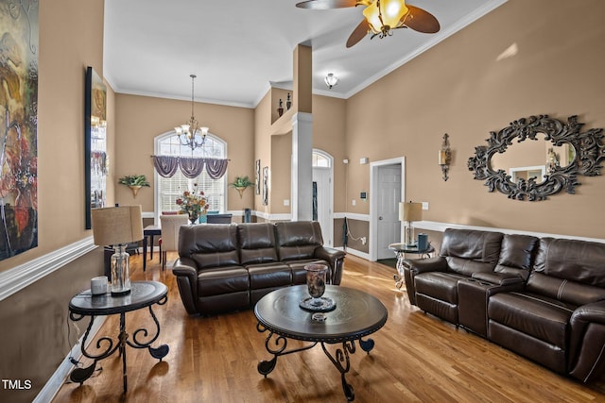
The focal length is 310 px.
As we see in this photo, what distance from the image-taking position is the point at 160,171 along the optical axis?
7516 mm

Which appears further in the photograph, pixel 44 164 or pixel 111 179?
pixel 111 179

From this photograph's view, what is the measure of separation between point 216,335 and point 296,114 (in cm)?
359

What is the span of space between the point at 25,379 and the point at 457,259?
4.10 m

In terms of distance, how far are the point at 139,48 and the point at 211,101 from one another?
2718 millimetres

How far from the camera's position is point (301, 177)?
5238mm

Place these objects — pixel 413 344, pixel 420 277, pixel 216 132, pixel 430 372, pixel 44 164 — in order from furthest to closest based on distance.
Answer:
1. pixel 216 132
2. pixel 420 277
3. pixel 413 344
4. pixel 430 372
5. pixel 44 164

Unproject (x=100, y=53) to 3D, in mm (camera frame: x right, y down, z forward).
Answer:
(-2178, -1602, 3361)

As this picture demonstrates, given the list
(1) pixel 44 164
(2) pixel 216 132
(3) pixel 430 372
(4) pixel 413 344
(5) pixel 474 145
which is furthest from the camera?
(2) pixel 216 132

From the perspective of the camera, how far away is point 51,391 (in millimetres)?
2111

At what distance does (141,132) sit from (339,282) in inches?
239

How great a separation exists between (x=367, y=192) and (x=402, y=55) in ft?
8.96

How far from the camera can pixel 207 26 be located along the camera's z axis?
468 centimetres

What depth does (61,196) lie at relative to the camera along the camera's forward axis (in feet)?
7.58

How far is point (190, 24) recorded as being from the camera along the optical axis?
4594 millimetres

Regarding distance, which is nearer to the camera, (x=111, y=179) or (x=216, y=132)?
(x=111, y=179)

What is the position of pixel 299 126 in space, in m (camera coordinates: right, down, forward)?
(-0.06, -1.25, 5.20)

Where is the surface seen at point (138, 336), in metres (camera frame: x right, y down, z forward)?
(-1.66, 1.37, 3.15)

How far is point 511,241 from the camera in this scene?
341 centimetres

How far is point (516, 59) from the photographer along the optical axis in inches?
151

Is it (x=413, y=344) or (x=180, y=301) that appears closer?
(x=413, y=344)

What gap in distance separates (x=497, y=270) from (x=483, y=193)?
3.96 ft

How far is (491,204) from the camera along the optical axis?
4.11 metres
